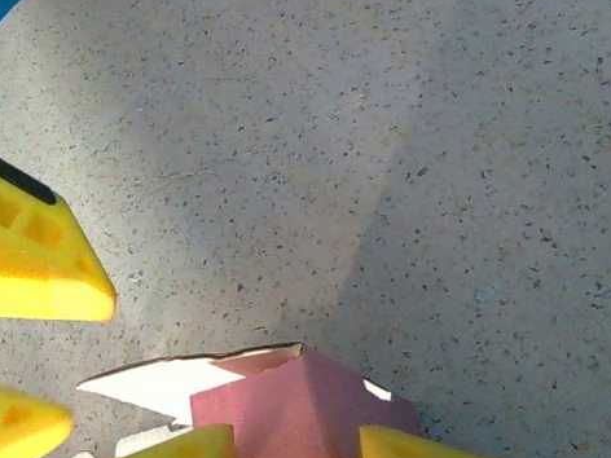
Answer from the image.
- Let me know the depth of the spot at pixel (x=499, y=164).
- 226 mm
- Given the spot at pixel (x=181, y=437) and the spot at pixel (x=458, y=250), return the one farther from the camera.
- the spot at pixel (x=458, y=250)
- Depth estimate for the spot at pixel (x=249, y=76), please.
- 307 mm
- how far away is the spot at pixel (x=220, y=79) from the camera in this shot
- 316 mm
